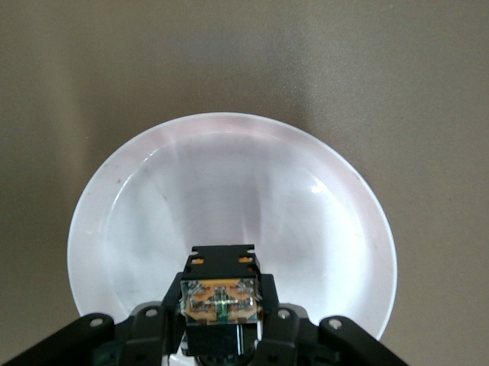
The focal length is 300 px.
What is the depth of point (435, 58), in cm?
15.0
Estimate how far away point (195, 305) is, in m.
0.132
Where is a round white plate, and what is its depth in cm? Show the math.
Position in the image: (212, 178)
Endpoints: (75, 210), (389, 231)
Size in the image = sqrt((389 - 75)^2 + (231 - 210)^2) = 315 px
Physical size: about 17.3 cm
Depth = focal length * physical size / size in the image = 300 * 17.3 / 315 = 16.5 cm
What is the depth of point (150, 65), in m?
0.161
